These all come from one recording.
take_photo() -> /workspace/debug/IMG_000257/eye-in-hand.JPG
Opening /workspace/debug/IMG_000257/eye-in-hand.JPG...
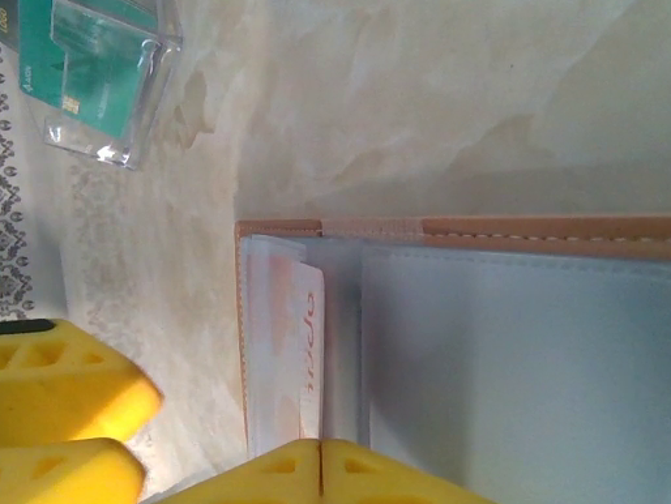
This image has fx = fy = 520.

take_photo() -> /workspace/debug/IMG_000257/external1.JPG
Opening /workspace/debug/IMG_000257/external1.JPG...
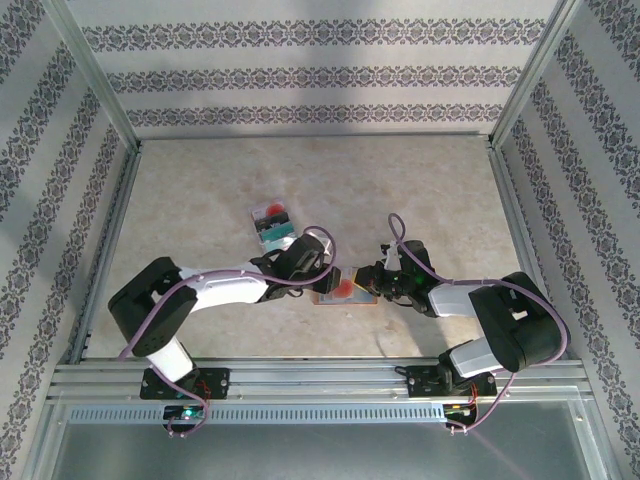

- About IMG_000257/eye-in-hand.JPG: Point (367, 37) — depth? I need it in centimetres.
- 11.8 centimeters
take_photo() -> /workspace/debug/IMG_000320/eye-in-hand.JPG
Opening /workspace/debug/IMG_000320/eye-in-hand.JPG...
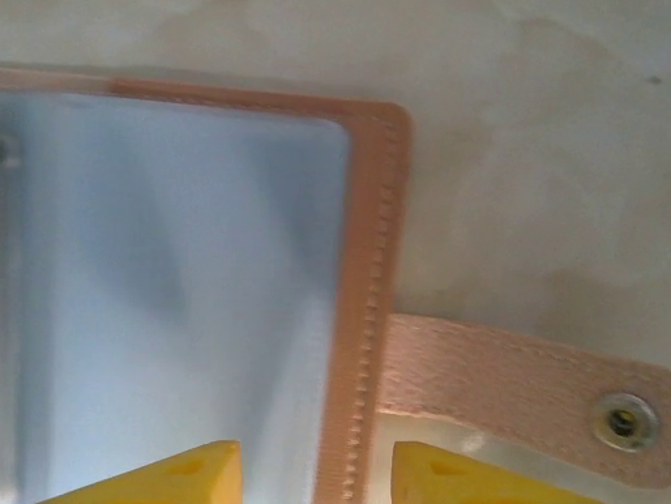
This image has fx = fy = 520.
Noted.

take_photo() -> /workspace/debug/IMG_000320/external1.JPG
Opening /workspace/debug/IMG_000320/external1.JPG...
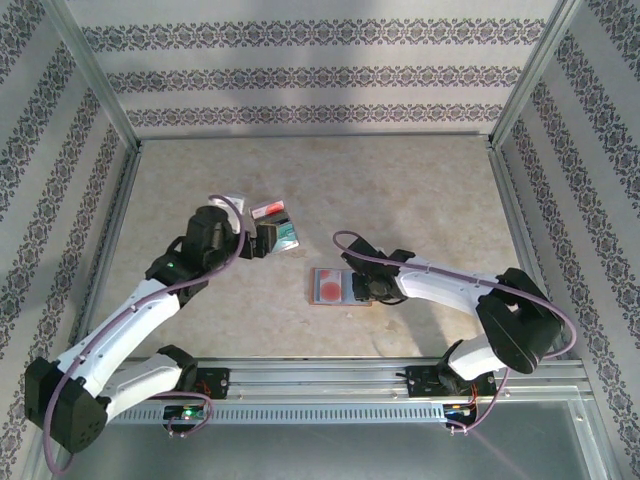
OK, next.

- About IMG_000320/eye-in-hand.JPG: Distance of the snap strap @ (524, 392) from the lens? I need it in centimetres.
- 10.5 centimeters
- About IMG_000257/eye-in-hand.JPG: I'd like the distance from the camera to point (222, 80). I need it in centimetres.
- 18.3 centimeters
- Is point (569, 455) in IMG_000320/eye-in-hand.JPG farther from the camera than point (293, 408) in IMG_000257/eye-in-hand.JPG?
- no
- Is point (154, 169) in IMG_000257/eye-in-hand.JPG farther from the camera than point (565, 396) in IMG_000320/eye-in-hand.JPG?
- yes
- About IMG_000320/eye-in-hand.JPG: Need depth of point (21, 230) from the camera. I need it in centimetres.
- 9.6 centimeters
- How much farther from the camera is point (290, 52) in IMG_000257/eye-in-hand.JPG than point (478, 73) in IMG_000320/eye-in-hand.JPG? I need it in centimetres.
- 4.3 centimeters
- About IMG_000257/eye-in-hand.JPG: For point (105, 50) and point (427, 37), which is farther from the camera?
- point (105, 50)
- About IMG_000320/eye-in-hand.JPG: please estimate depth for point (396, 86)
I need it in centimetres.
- 10.2 centimeters
